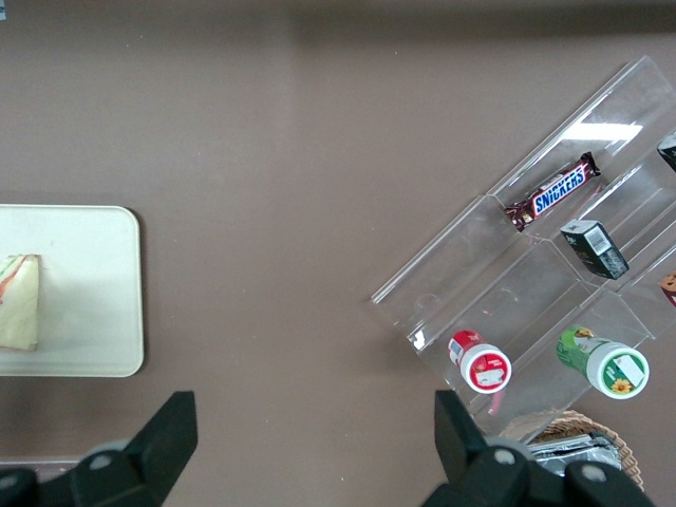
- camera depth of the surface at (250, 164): 0.599 metres
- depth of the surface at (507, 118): 0.596 metres
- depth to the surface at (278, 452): 0.642 metres
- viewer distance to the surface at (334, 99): 0.591 metres
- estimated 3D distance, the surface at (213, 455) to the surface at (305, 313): 0.263 metres
